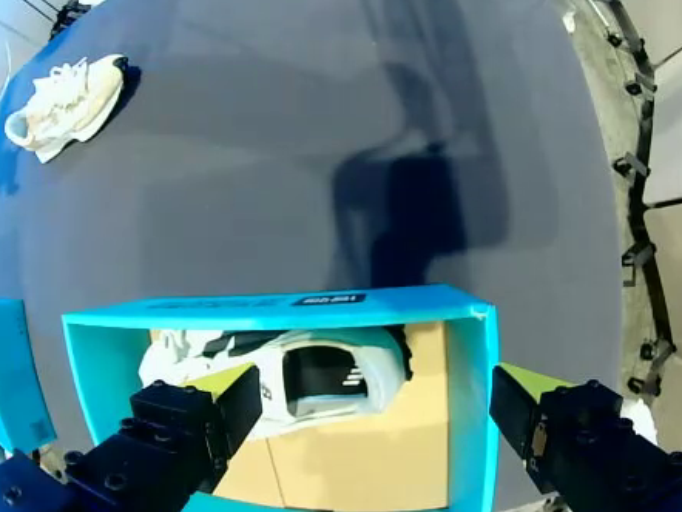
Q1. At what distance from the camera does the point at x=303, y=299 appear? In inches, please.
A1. It's roughly 11.2 in from the lens.

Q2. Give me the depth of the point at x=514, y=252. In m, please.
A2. It's about 0.311 m away.

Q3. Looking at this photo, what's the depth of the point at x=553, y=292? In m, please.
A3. The depth is 0.304 m.

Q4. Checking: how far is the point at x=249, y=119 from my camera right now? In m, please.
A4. 0.350 m or so.

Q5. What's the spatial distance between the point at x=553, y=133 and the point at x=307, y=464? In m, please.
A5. I get 0.491 m.

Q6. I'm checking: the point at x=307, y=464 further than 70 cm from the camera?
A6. no

